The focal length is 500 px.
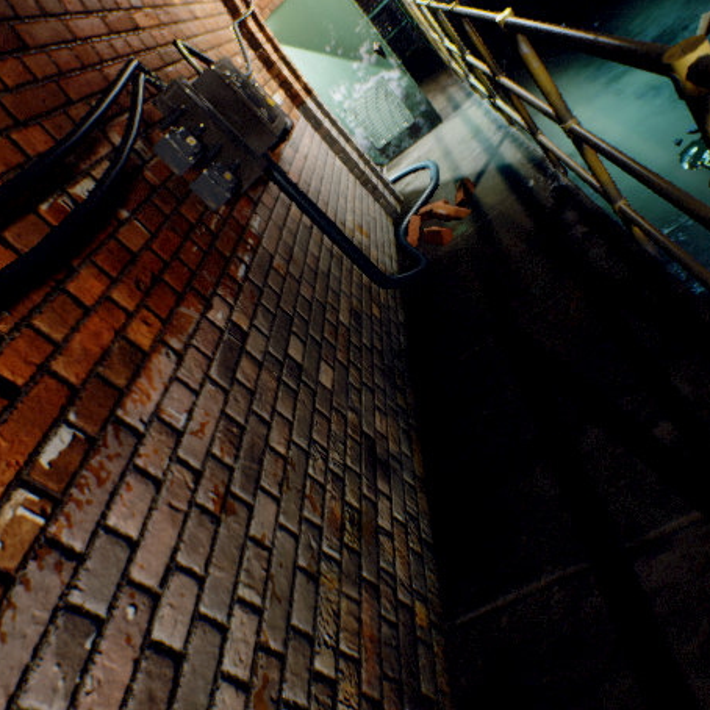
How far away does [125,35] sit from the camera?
216 centimetres

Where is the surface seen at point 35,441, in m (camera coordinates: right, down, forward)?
(-0.64, 0.17, 1.08)

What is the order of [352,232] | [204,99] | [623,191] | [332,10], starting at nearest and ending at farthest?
1. [204,99]
2. [352,232]
3. [623,191]
4. [332,10]

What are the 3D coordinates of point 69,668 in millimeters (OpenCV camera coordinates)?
(-483, 526, 956)

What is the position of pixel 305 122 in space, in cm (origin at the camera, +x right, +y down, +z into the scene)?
(-42, -203, 418)

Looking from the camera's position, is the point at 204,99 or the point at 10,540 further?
the point at 204,99

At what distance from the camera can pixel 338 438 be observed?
6.57 ft

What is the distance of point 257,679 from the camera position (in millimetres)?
1229

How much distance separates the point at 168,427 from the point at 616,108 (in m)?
5.79

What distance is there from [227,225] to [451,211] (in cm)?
219

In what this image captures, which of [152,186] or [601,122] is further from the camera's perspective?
[601,122]

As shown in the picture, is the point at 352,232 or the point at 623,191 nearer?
the point at 352,232

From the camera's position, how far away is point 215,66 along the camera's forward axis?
7.86 ft

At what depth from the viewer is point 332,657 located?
4.70 feet

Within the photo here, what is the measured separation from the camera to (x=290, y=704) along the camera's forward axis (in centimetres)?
126

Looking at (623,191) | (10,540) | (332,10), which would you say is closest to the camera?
(10,540)

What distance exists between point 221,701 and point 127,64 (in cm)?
220

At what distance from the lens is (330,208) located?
11.4 ft

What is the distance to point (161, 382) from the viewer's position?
4.70ft

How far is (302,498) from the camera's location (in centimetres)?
166

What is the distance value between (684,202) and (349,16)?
5094 mm

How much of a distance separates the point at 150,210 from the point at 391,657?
1.65 m

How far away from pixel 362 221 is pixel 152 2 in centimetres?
197
